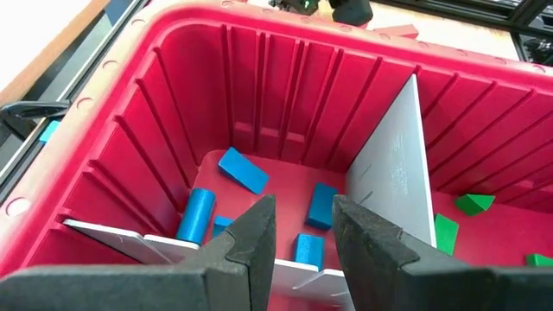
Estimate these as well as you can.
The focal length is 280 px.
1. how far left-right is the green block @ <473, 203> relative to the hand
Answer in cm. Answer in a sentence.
The side-to-side move that centers the gripper on the green block @ <473, 203> is 23.6 centimeters right.
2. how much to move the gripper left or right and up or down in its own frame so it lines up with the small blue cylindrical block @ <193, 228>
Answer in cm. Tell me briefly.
Go 10.2 centimeters left and 11.8 centimeters down.
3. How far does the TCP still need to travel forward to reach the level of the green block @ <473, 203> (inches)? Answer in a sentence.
Along where the gripper points, the separation between its tips and the green block @ <473, 203> is 8.5 inches.
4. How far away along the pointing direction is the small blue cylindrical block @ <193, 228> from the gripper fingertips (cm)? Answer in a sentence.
The approach depth from the fingertips to the small blue cylindrical block @ <193, 228> is about 15.8 centimeters.
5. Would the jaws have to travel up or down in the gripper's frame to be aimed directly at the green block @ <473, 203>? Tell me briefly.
Move the gripper down.
